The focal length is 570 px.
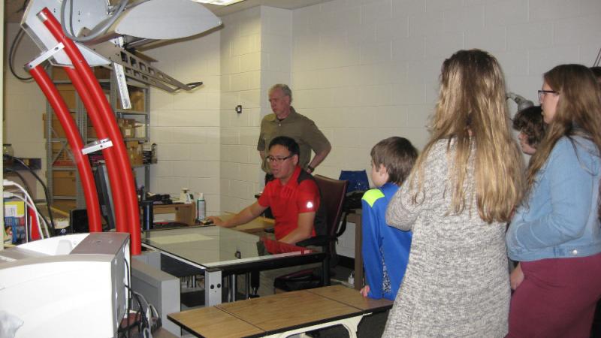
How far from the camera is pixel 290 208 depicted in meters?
3.52

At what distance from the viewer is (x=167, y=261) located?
2.46 meters

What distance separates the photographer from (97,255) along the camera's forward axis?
4.61 ft

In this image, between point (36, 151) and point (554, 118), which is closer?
point (554, 118)

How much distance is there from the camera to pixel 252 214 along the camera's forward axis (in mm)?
3811

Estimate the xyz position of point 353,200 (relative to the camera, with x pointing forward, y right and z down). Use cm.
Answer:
(464, 43, 26)

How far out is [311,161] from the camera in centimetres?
530

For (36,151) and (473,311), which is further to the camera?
(36,151)

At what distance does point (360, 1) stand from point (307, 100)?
1.17m

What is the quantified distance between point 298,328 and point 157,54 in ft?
18.4

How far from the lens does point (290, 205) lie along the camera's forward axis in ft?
11.5

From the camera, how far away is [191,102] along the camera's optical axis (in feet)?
22.3

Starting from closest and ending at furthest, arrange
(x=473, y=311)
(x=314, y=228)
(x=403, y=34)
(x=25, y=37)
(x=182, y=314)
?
(x=473, y=311) → (x=182, y=314) → (x=314, y=228) → (x=403, y=34) → (x=25, y=37)

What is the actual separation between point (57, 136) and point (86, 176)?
185 inches

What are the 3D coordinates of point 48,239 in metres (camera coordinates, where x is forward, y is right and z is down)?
(1.61, -0.71, 0.20)

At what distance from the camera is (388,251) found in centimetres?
193

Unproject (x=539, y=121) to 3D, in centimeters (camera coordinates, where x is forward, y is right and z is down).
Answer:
(278, 116, -23)

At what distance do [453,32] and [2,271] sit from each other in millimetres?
4032

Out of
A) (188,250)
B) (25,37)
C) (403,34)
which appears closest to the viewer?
(188,250)

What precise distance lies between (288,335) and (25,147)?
665 centimetres

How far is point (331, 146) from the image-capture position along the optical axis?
18.8ft

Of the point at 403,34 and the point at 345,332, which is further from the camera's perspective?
the point at 403,34

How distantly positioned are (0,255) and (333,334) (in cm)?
259
